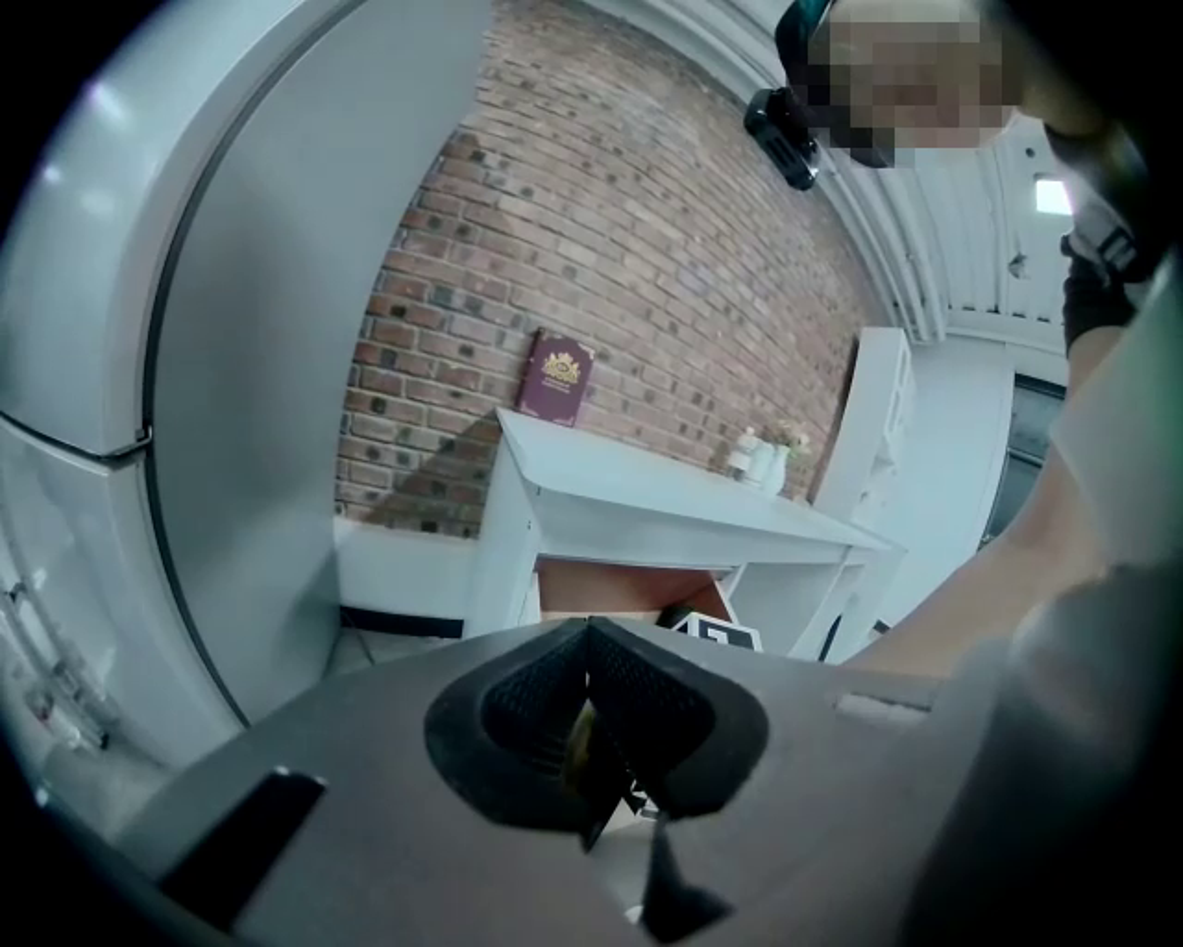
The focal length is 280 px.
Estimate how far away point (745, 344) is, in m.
0.942
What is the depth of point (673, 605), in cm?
39.6
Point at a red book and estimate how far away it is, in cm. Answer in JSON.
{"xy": [557, 380], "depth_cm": 68.0}
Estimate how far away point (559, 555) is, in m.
0.250
